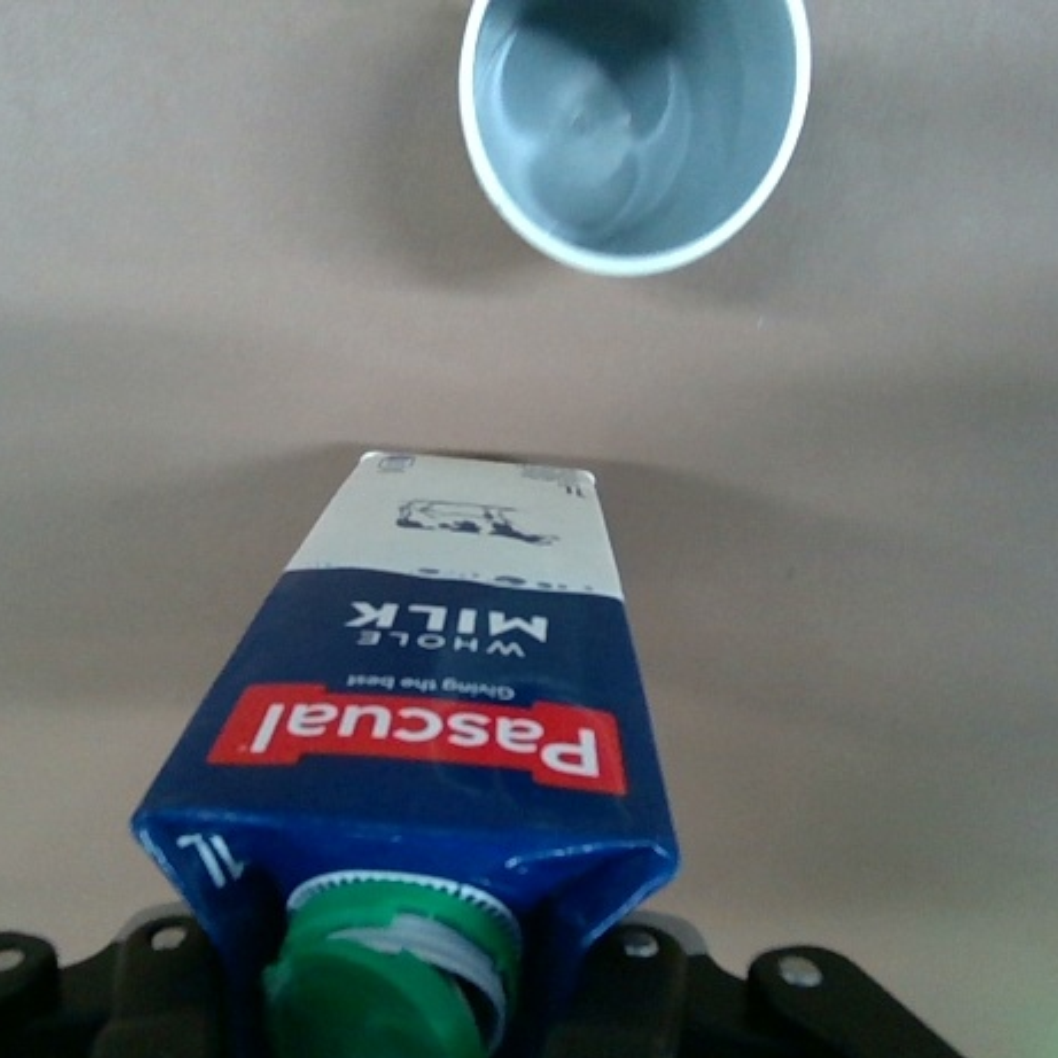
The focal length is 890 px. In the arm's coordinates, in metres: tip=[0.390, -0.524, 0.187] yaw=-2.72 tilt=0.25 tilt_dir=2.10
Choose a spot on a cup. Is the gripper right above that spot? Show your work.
Cup: pixel (629, 127)
Where the gripper would land: (441, 555)
Gap right in the image ≈ 0.067 m
Gap up in the image ≈ 0.150 m
Image right, in the arm's axes = (cos(yaw), sin(yaw)) = (cos(-2.72), sin(-2.72)) = (-0.912, -0.409)
Image up, in the arm's axes = (-sin(yaw), cos(yaw)) = (0.409, -0.912)
Move = gap right · image right + gap up · image up = 0.067 · (-0.912, -0.409) + 0.150 · (0.409, -0.912) = (0.000, -0.164) m
Target = tip + move = (0.390, -0.524) + (0.000, -0.164) = (0.390, -0.688) m
Distance to move = √(0.000² + (-0.164)²) = 0.164 m
Lined up (within 0.02 m)? 0.164 ≥ 0.02, so no
